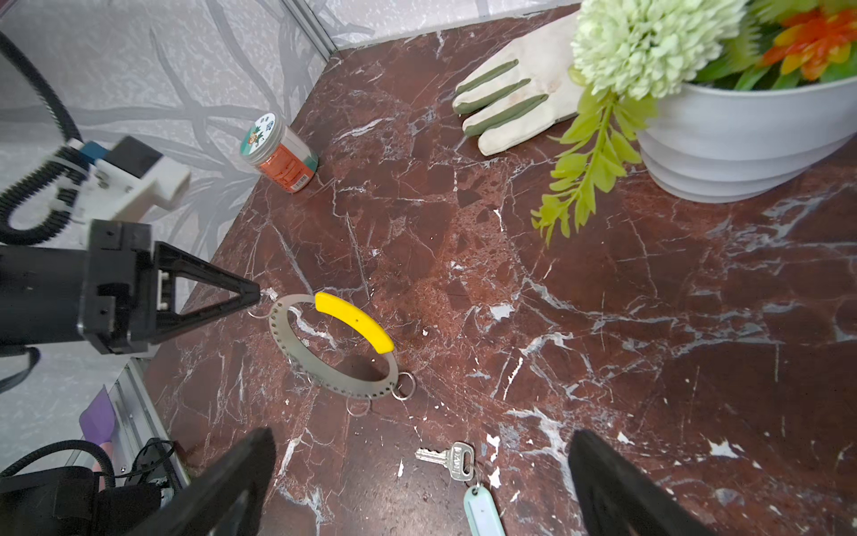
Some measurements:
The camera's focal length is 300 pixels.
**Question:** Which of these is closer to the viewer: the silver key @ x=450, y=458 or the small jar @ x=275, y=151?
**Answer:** The nearer one is the silver key.

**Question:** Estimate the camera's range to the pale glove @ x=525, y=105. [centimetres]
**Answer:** I'd say 32.9 cm.

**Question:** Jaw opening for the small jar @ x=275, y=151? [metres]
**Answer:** The small jar @ x=275, y=151: about 0.076 m.

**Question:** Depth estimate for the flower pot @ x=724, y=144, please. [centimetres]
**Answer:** 16.6 cm, roughly.

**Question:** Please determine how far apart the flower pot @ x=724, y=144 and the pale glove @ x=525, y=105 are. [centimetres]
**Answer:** 20.0 cm or so.

